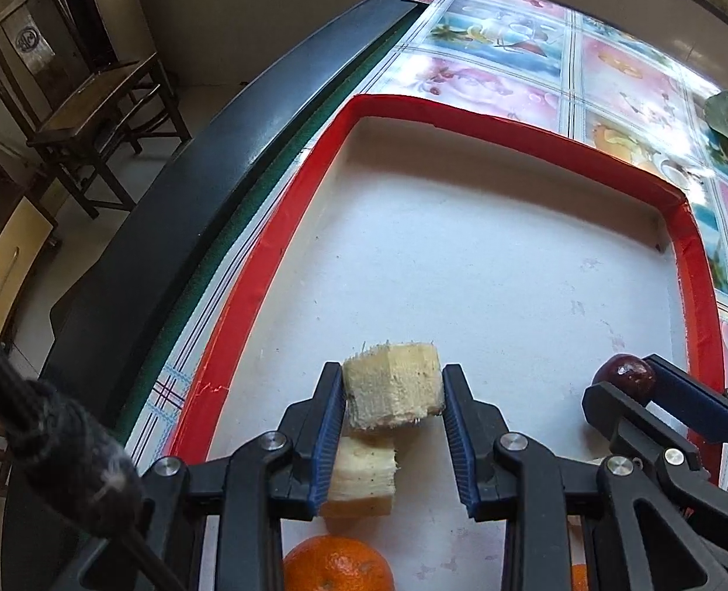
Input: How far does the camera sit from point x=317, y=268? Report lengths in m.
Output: The depth is 0.156 meters.
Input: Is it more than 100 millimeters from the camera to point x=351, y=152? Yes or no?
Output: yes
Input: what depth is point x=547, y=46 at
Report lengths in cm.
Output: It's about 24.8 centimeters away.
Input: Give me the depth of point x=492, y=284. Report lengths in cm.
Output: Roughly 15.0 centimeters from the viewpoint.
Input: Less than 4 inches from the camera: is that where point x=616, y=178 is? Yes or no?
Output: no
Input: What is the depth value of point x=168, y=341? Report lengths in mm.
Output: Roughly 149 millimeters.
